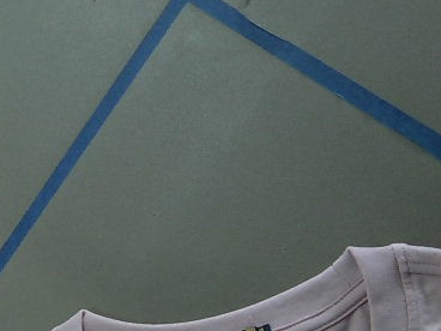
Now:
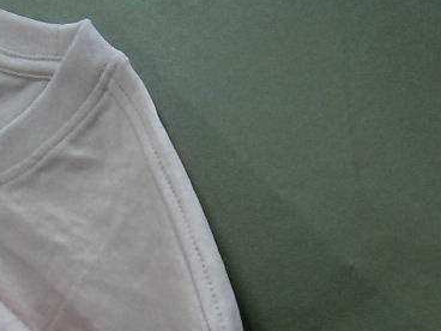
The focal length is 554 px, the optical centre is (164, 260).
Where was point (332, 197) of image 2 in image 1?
out of view
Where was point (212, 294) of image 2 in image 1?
out of view
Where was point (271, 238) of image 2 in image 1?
out of view
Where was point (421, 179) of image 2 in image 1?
out of view
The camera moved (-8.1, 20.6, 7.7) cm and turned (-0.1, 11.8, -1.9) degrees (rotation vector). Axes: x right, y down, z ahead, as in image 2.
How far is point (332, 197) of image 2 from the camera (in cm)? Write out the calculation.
Same point in image 1: out of view, so can't triangulate
Depth by eye ≈ 19.8 cm
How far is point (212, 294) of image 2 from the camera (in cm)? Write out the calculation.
Same point in image 1: out of view, so can't triangulate
Depth by eye ≈ 19.0 cm
